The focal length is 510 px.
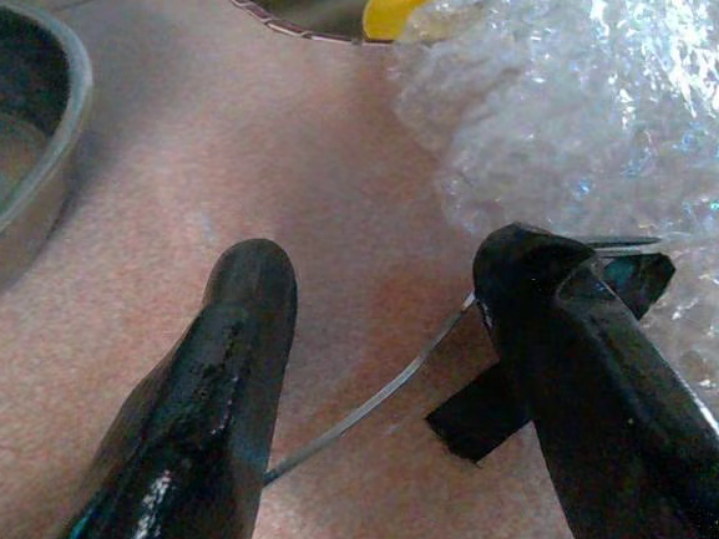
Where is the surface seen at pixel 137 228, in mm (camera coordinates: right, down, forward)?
(-62, -11, 140)

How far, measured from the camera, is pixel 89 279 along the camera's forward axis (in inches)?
5.11

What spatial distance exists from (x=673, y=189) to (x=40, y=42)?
0.172 meters

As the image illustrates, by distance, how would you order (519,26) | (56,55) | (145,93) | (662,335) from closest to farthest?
(662,335) → (519,26) → (56,55) → (145,93)

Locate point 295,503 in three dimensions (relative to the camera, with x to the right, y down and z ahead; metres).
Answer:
(-0.012, 0.045, 0.098)

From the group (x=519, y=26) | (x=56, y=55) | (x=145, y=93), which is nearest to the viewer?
(x=519, y=26)

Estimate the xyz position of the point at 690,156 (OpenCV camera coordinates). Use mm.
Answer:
(71, -24, 106)

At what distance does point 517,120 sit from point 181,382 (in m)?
0.090

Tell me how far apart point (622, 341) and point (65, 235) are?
0.453 feet

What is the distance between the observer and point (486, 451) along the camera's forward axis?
4.07 inches

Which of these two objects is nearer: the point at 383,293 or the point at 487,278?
the point at 487,278

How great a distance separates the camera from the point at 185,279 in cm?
13.0

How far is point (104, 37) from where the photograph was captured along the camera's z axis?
0.669ft

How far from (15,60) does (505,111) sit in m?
0.148

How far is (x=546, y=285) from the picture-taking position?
8.0 cm

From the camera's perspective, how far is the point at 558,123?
0.110 metres

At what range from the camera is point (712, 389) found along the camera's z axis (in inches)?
3.57

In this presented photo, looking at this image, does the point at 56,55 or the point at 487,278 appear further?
the point at 56,55

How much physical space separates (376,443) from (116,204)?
0.101m

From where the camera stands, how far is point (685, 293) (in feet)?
0.315

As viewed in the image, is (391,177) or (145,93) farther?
(145,93)

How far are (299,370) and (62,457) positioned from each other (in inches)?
1.99

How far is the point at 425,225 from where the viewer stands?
0.449ft
